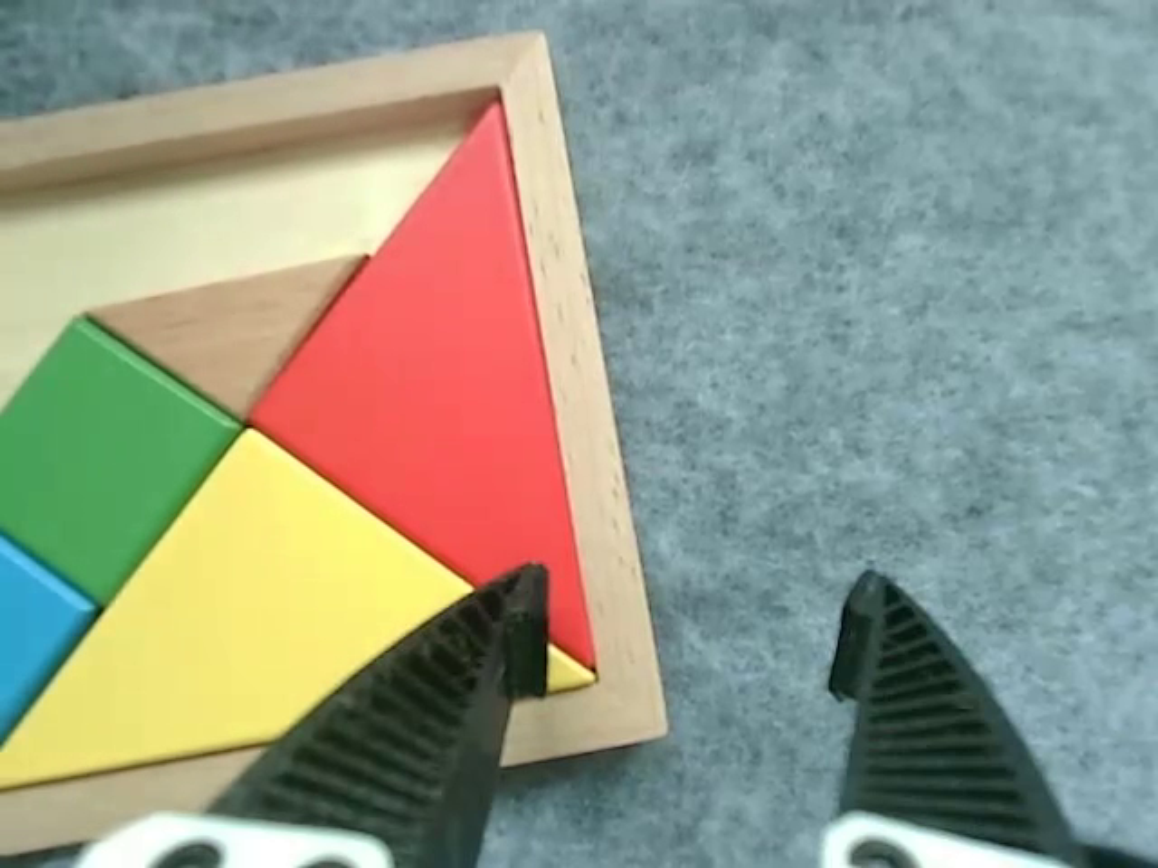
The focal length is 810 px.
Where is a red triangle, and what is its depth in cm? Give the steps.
Location: (411, 398)
Opposite edges: (266, 432), (547, 385)
Apparent size = sqrt((547 - 266)^2 + (432 - 385)^2) = 285 px
Physical size ≈ 4.6 cm
Depth = focal length * physical size / apparent size = 810 * 4.6 / 285 = 13.1 cm
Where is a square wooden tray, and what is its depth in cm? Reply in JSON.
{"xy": [315, 158], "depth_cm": 14.8}
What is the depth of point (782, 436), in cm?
14.3
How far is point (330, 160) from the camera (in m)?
0.148
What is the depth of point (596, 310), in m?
0.146
